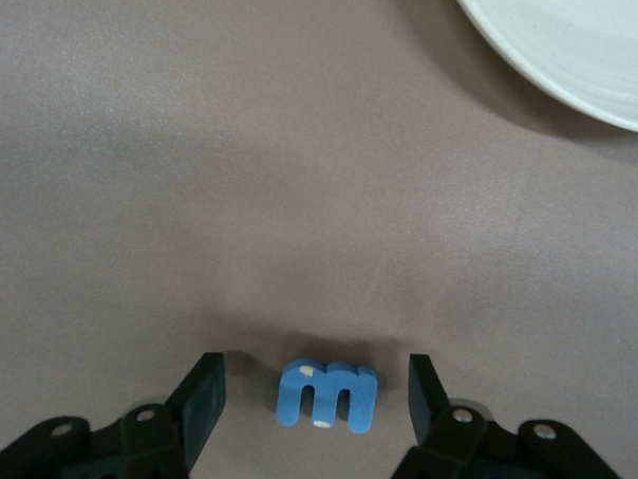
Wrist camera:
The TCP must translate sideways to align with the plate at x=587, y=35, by 0.10 m to the right.
